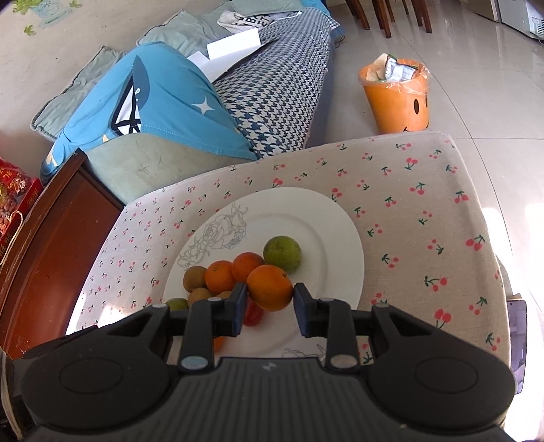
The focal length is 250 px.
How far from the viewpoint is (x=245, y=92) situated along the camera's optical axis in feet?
1.443

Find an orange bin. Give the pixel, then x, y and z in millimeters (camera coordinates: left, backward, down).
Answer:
(396, 99), at (-319, -512, -325)

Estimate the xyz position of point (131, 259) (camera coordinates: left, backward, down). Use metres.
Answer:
(0.217, -0.360, 0.047)

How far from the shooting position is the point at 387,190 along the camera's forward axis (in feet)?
0.722

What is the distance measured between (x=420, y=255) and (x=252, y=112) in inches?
13.89

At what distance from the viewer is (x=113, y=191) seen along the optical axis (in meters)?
0.475

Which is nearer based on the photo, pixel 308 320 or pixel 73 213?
pixel 308 320

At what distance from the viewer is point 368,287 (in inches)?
7.05

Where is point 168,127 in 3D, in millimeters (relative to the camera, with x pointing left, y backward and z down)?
(138, -310, -141)

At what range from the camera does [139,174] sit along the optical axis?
16.31 inches

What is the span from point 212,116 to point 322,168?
16.4 centimetres

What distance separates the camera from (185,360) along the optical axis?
0.186 feet

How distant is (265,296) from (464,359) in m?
0.105

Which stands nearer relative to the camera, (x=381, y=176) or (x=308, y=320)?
(x=308, y=320)

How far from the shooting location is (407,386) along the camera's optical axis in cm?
4.3

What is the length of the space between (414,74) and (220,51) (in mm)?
764

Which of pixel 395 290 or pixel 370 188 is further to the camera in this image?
pixel 370 188

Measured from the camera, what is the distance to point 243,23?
3.641 feet
